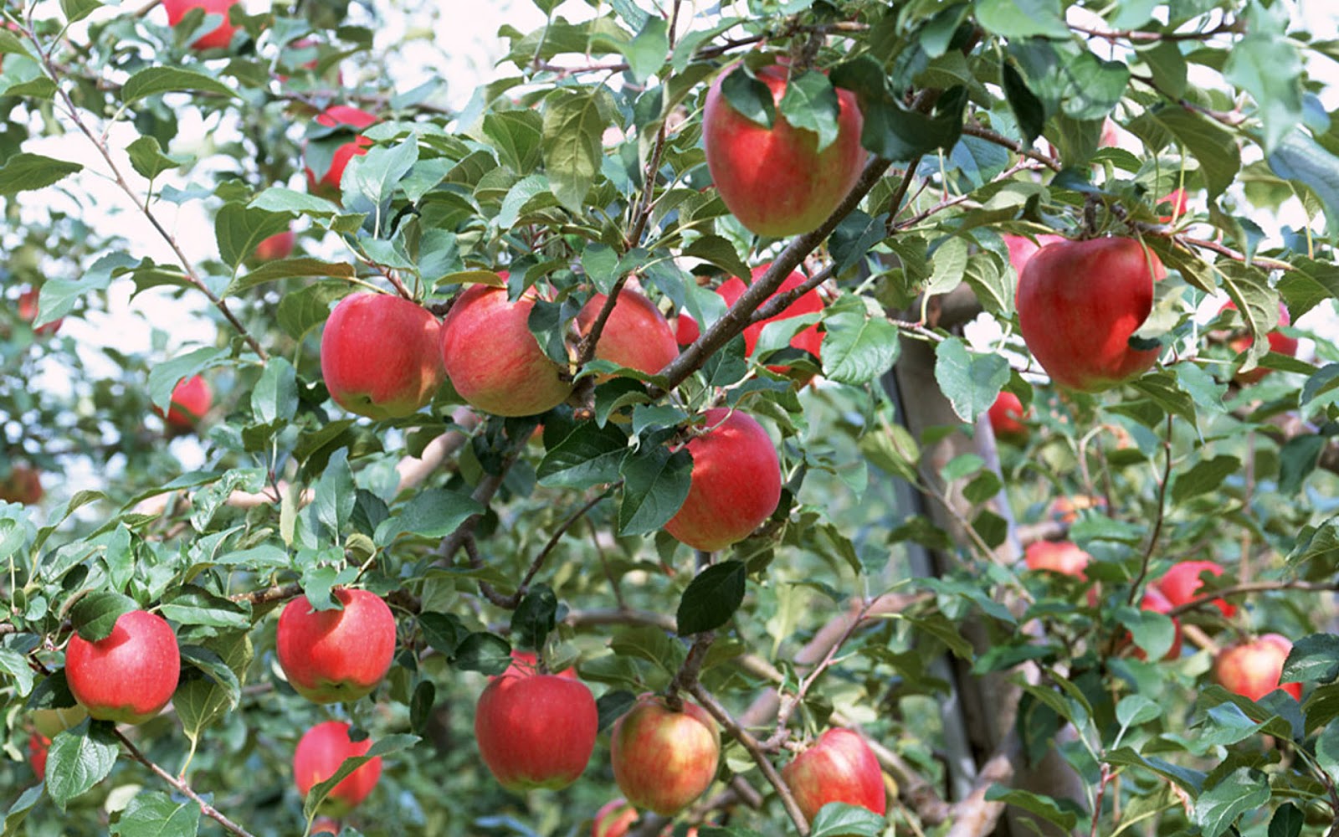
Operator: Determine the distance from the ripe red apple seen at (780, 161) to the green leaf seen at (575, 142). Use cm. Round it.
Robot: 12 cm.
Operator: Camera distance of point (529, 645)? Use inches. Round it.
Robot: 53 in.
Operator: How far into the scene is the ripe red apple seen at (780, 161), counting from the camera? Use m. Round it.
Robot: 0.91 m.
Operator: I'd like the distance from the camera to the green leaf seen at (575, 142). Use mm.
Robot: 966 mm.
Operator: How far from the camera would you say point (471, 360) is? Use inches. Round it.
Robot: 43 in.
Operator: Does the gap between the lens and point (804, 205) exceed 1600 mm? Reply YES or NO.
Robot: NO.
